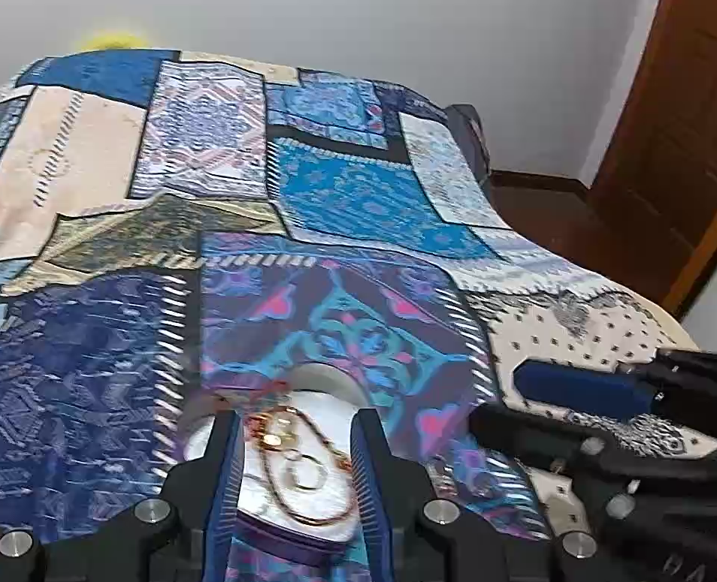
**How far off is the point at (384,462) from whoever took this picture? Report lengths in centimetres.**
about 9.6 centimetres

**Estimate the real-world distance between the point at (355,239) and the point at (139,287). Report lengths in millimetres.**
about 222 millimetres

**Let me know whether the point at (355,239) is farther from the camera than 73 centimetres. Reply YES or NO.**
NO

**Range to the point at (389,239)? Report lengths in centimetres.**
about 48.8 centimetres

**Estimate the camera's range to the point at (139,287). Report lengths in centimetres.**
about 28.1 centimetres

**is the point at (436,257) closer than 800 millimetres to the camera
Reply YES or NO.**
YES

